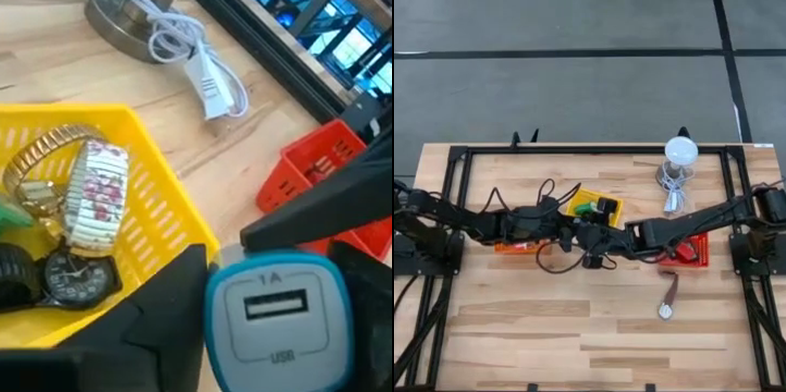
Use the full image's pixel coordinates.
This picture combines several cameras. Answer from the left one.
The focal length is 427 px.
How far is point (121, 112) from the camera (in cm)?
24.6
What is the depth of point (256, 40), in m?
0.560
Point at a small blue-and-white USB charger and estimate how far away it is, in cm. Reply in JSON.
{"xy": [281, 323], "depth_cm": 8.3}
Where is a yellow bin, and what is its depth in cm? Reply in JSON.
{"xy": [154, 176], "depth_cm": 23.9}
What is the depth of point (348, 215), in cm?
9.4
